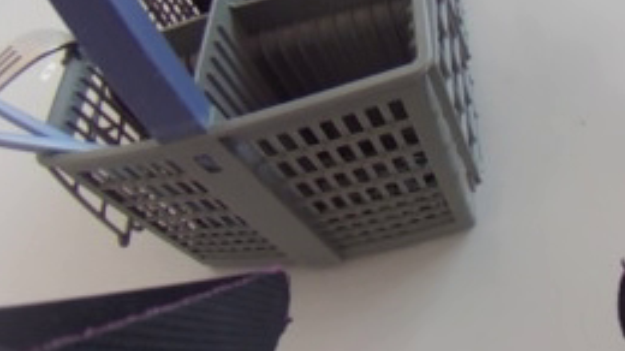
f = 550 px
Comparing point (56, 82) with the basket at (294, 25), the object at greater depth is point (56, 82).
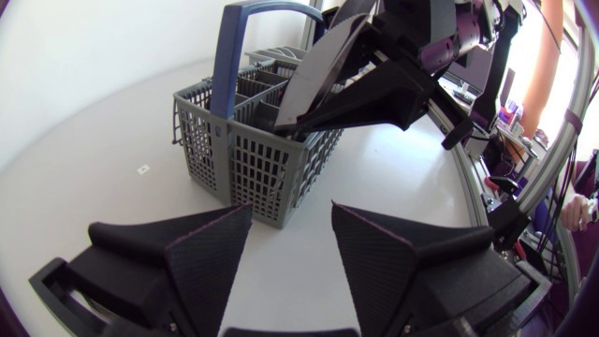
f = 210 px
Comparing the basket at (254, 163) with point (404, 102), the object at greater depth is the basket at (254, 163).
